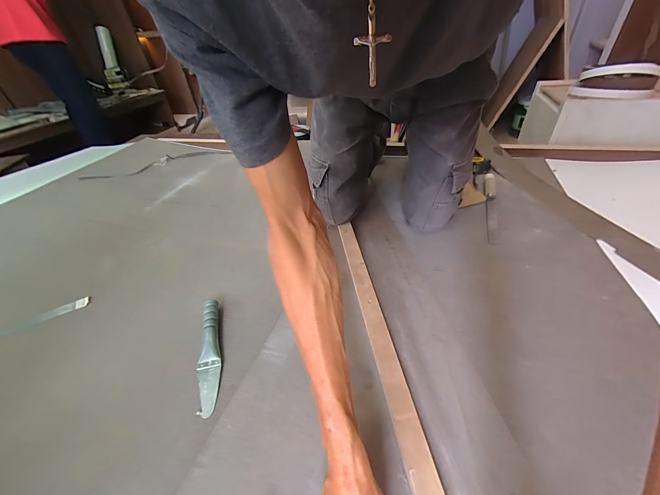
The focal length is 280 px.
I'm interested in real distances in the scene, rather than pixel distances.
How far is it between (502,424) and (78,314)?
76.4 cm

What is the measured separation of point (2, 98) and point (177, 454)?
8.294ft

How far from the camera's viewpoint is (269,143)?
0.852ft

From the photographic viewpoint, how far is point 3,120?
1.572 m

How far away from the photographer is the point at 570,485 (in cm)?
31.0

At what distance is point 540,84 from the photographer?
1147mm

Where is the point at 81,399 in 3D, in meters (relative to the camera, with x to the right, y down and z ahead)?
(-0.405, 0.248, 0.454)

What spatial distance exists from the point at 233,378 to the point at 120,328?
0.861 feet

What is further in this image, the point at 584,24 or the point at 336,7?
the point at 584,24

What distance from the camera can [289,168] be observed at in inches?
11.22

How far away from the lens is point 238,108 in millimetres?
236

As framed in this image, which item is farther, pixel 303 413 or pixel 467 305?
pixel 467 305

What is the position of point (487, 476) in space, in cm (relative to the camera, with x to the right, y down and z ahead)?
(18.5, 26.9, 32.8)

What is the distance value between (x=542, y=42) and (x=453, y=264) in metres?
1.622

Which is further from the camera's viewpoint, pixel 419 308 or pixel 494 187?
pixel 494 187

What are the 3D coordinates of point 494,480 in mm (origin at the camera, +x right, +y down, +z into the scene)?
(192, 270, 325)

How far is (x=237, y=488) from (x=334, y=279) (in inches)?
10.81

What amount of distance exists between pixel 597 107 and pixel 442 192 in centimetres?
78.8

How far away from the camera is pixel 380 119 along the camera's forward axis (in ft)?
1.911

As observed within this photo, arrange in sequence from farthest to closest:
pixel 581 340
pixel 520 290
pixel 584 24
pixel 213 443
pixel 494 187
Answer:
pixel 584 24 → pixel 494 187 → pixel 520 290 → pixel 581 340 → pixel 213 443

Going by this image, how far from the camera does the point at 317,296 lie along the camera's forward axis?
0.990ft

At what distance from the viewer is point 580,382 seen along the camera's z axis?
0.398m

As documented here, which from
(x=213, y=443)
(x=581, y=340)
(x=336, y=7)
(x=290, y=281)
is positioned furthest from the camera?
(x=581, y=340)
